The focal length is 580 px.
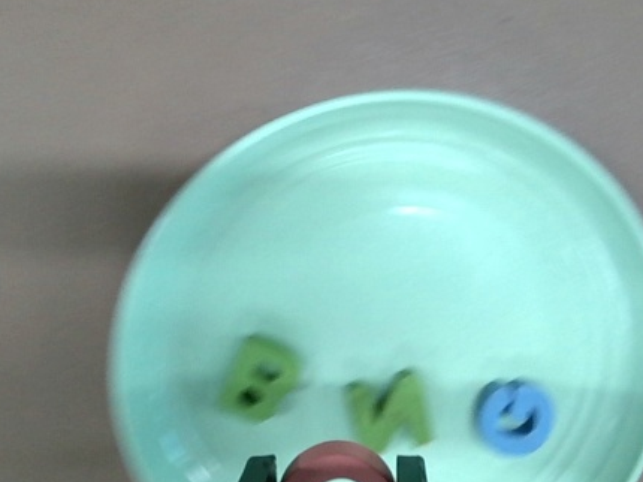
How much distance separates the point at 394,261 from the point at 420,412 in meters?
0.059

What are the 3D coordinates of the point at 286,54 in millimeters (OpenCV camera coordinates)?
(-12, -65, 209)

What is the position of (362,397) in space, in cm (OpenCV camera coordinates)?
(1.6, 6.0, 21.7)

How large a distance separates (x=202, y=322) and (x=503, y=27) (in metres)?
0.152

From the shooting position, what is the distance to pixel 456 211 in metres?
0.210

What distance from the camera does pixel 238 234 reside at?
0.686 feet

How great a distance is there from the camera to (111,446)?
0.752 ft

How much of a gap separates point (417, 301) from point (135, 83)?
12.7cm

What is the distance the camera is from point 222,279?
21.3 centimetres

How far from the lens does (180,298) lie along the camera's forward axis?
0.208 m

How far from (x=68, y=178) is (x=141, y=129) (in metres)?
0.032

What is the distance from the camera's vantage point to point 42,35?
0.684 ft

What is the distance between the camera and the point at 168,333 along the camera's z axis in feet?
0.687

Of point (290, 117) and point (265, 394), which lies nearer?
point (290, 117)

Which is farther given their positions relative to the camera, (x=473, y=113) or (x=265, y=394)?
(x=265, y=394)

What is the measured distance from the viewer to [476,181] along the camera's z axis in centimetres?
20.7
